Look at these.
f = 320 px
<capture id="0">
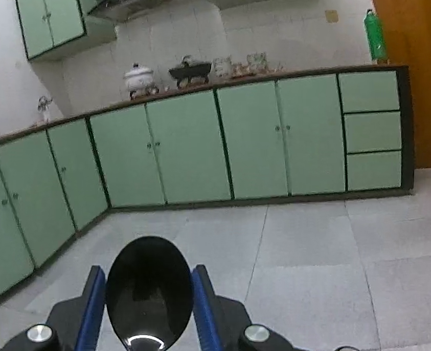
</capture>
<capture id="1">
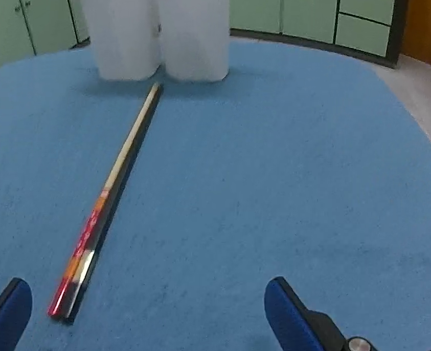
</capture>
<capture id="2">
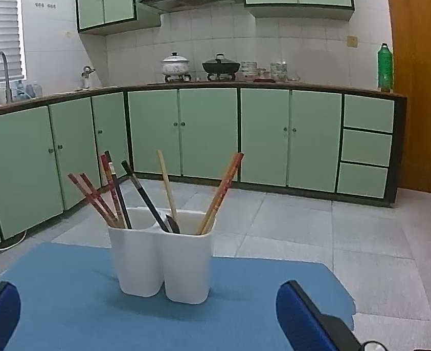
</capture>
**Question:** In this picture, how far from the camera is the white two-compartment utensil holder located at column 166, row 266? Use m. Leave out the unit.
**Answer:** 0.43

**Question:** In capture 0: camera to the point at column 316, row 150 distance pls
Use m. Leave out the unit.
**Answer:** 1.78

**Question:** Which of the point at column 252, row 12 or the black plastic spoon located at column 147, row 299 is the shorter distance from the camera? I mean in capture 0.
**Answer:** black plastic spoon located at column 147, row 299

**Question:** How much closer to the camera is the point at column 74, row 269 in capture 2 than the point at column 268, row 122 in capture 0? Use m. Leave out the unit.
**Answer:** 1.29

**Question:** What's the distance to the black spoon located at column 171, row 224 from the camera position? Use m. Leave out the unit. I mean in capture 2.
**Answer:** 0.44

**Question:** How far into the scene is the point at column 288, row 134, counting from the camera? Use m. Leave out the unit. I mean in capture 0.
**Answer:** 1.79

